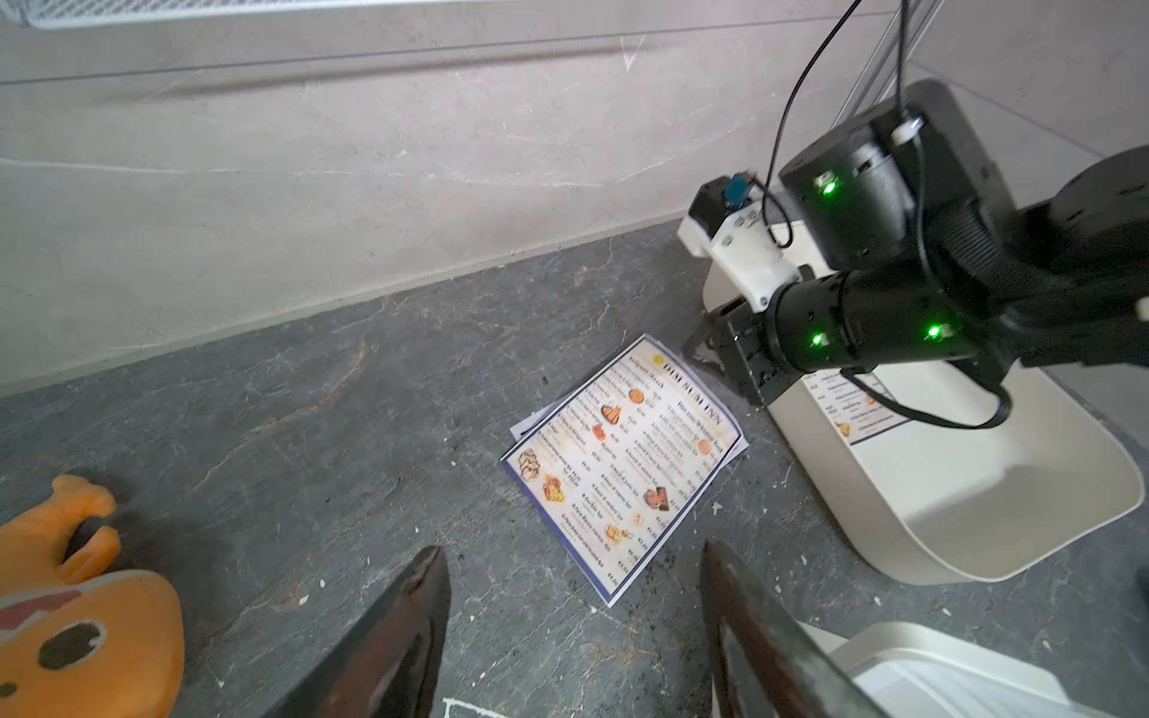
* **width across the Special Menu sheet @ (620, 459):** 8.3 inches
